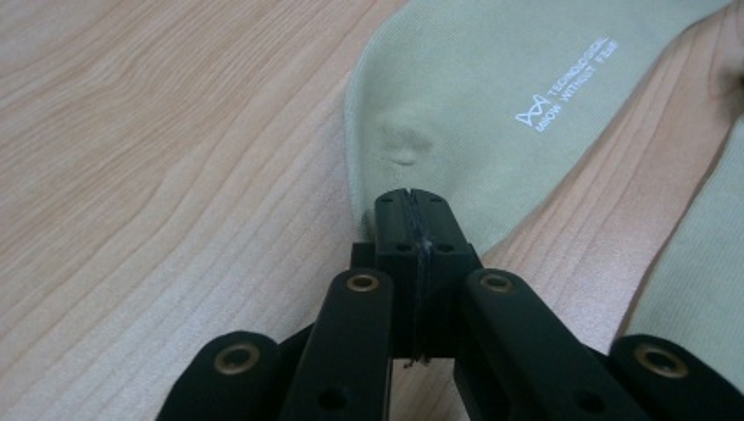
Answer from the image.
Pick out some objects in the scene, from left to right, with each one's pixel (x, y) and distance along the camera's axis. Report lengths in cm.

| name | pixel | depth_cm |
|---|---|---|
| green fabric sleeve | [483, 106] | 12.6 |
| green fabric sleeve | [692, 297] | 10.2 |

